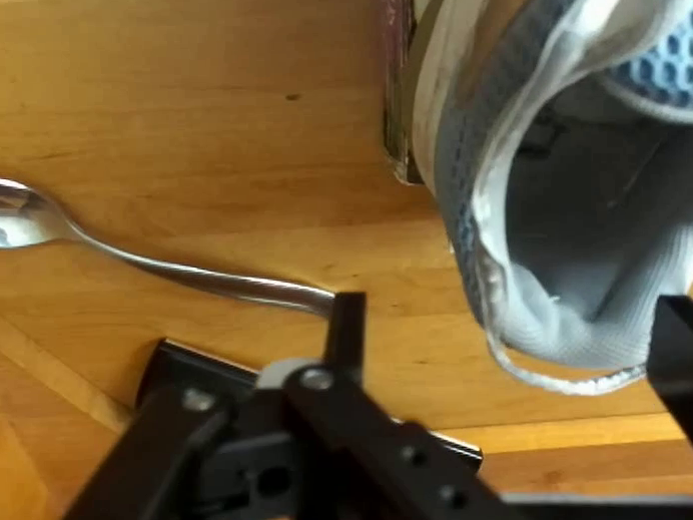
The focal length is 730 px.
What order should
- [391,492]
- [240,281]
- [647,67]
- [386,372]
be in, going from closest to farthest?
1. [391,492]
2. [647,67]
3. [240,281]
4. [386,372]

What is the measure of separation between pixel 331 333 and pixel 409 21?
14.7cm

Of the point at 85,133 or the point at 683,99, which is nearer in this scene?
the point at 683,99

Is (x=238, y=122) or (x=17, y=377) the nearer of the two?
(x=238, y=122)

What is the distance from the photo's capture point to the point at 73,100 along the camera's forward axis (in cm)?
29.9

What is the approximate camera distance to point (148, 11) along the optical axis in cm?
27.5

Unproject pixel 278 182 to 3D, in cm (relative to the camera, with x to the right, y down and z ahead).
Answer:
(-3.0, -3.4, 32.6)

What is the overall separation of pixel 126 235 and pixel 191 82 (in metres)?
0.09

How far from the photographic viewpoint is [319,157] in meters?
0.32

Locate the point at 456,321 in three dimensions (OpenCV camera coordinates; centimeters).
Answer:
(5.8, 3.2, 38.7)

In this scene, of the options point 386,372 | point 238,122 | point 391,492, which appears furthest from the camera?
point 386,372

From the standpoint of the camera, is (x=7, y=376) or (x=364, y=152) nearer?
(x=364, y=152)

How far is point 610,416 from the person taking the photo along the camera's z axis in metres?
0.44

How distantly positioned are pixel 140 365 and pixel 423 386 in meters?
0.16

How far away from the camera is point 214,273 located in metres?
0.35

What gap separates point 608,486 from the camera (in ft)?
1.51

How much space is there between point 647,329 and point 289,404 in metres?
0.11

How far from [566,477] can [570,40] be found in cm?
38.6

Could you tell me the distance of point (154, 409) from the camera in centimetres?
11.3

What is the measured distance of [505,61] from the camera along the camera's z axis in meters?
0.14

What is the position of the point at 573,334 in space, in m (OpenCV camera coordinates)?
(0.059, 0.019, 0.188)

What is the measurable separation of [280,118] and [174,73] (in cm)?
4.5

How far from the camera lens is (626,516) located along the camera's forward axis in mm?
92
